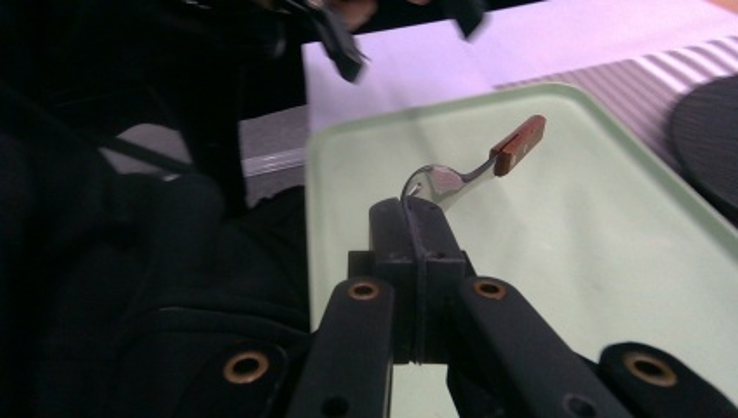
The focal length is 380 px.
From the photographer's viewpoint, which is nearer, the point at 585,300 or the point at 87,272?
the point at 585,300

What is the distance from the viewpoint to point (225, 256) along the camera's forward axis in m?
0.285

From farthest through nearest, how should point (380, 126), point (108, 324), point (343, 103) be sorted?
point (343, 103) > point (380, 126) > point (108, 324)

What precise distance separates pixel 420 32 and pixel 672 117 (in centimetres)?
31.2

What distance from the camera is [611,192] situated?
28.0 cm

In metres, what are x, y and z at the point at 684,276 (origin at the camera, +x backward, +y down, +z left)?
(-0.228, 0.041, -0.192)

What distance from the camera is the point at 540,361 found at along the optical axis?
0.054m

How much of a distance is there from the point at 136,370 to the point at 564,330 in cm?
23.9

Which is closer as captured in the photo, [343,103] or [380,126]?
[380,126]

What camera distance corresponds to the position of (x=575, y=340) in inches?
8.39

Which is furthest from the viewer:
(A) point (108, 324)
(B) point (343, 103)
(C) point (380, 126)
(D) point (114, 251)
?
(B) point (343, 103)

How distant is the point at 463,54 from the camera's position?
45.0cm

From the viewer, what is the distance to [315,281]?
0.258 metres

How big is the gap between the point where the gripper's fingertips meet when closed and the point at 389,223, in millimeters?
12

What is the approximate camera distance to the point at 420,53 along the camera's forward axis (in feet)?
1.528

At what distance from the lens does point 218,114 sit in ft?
1.551

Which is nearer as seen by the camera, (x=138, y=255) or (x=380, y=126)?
(x=138, y=255)

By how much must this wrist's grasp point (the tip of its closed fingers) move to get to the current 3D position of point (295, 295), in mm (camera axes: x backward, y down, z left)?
(-153, 54, 60)

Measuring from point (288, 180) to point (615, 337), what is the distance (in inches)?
49.33

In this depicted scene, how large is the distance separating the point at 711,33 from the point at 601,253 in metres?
0.342

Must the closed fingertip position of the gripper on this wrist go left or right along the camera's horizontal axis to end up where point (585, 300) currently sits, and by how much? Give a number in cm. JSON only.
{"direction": "right", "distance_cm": 12.3}

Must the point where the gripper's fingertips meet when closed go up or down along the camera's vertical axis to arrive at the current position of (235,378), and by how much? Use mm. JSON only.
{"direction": "down", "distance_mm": 18}

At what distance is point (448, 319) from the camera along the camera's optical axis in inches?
3.12

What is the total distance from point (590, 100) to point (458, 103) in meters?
0.117

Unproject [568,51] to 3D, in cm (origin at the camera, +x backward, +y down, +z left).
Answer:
(-42.3, -17.7, -22.5)

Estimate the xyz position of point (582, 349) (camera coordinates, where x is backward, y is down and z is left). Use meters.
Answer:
(-0.210, 0.079, -0.119)

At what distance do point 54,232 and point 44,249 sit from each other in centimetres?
1.6
